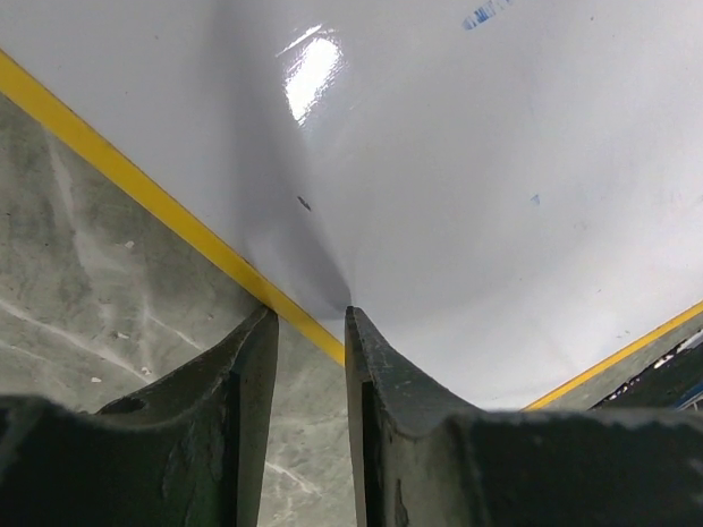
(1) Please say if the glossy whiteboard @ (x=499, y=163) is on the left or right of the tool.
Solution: right
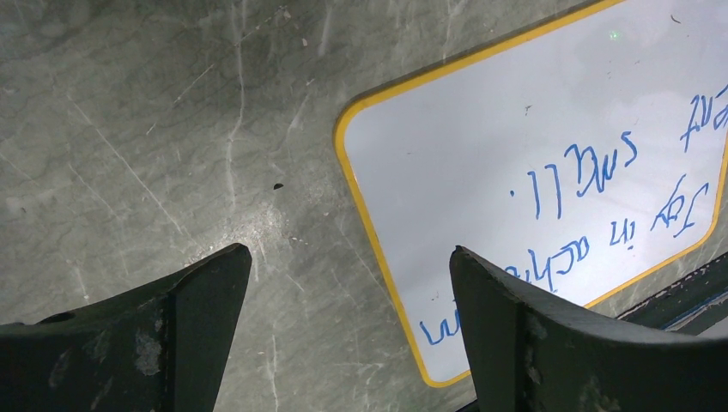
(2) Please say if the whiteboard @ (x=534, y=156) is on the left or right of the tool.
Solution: right
